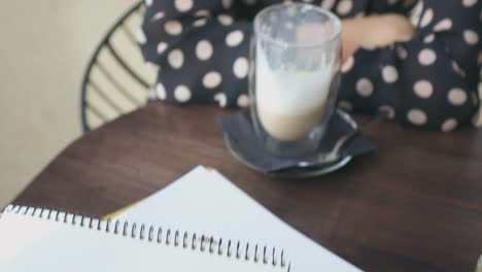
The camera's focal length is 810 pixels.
open gripper how much for the layered coffee drink @ (289, 99)? -> approximately 7.8cm
Tell me the distance between the layered coffee drink @ (289, 99) and the black saucer @ (299, 169). -> approximately 6.8cm
